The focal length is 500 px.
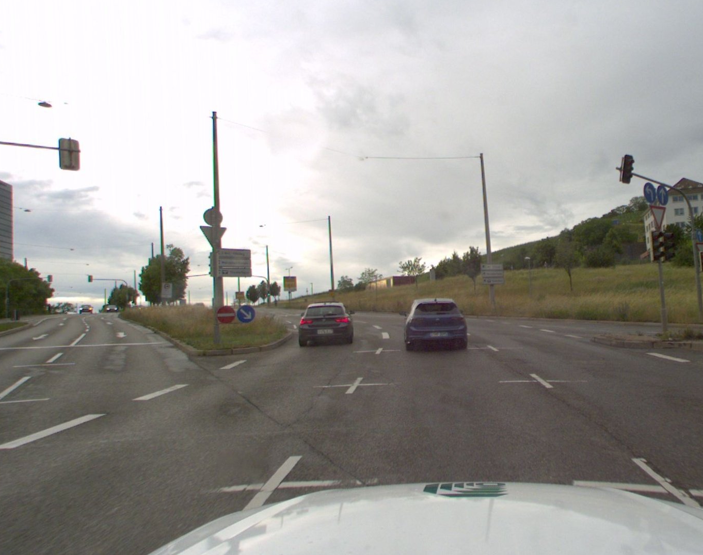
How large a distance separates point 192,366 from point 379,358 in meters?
4.59

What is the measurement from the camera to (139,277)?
80064 millimetres

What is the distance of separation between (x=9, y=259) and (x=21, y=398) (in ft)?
311

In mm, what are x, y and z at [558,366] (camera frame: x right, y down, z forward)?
(4131, 1762, 9303)

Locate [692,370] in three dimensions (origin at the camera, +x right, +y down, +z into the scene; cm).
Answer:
(618, 166, 797)

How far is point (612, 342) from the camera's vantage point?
12.6 m

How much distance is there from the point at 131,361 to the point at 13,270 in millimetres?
88163

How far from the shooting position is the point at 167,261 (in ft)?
221

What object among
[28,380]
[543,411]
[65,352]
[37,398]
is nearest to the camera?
[543,411]

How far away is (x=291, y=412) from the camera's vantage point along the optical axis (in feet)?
23.8

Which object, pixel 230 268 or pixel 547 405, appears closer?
pixel 547 405

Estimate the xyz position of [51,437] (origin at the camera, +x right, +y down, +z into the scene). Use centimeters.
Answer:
(-342, 189, 679)

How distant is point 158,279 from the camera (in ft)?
215

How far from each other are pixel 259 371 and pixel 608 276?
47.1m

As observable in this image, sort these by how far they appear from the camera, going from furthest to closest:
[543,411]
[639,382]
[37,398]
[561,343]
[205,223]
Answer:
[205,223] > [561,343] > [37,398] > [639,382] > [543,411]

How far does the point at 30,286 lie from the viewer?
91.3 m

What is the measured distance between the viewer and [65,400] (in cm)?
923

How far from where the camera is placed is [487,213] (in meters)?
35.9

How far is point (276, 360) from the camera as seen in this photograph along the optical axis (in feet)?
45.2

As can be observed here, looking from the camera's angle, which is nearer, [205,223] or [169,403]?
[169,403]

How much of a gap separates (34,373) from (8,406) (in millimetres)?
4763

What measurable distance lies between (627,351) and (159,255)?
206 feet

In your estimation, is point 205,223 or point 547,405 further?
point 205,223
